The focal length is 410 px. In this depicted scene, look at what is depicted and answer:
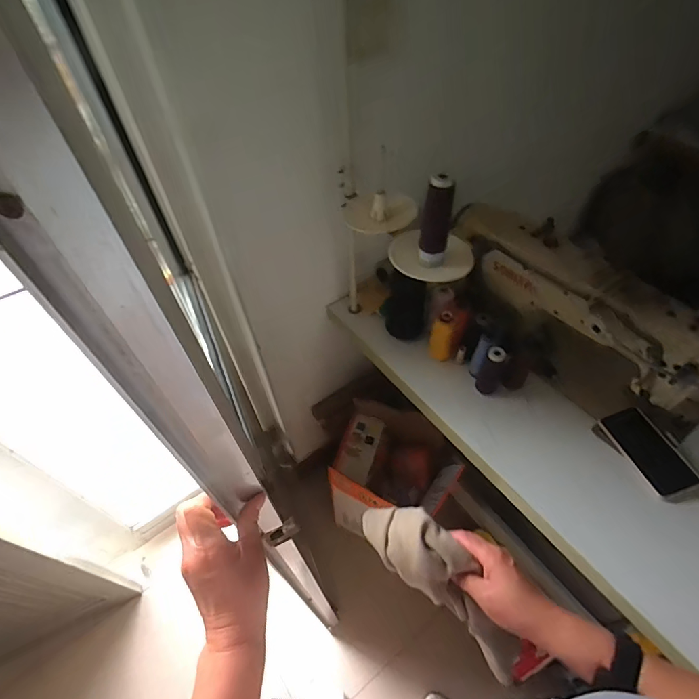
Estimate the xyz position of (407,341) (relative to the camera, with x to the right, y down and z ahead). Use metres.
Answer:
(0.126, -0.017, 0.882)

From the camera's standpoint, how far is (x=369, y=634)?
111.1 cm

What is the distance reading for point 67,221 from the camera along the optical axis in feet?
0.50

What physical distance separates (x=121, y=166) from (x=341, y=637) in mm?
1211

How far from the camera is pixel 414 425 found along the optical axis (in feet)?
3.64

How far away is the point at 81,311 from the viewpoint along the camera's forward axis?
0.18 m

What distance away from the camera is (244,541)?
1.157 feet

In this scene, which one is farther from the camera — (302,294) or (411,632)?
(411,632)

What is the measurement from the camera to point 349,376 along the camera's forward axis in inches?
43.81

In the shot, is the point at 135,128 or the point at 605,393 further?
the point at 605,393

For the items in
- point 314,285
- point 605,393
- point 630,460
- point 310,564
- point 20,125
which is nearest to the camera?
point 20,125

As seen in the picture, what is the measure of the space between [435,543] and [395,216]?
0.49 metres

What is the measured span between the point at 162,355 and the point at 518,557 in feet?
3.73

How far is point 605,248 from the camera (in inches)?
58.02

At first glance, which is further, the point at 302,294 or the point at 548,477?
the point at 302,294

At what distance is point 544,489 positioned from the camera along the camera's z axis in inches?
27.29

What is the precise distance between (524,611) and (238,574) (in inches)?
11.17

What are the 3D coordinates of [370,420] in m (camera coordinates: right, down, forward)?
(0.058, 0.201, 1.143)

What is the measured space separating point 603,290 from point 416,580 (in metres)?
0.54

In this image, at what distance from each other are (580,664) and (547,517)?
30.7 centimetres

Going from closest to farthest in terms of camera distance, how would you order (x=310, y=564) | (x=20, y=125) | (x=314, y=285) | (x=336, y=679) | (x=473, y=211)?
(x=20, y=125)
(x=473, y=211)
(x=314, y=285)
(x=336, y=679)
(x=310, y=564)

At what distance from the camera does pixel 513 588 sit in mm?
415

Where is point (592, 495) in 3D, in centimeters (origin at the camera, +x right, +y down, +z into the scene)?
(41.0, 24.7, 68.7)
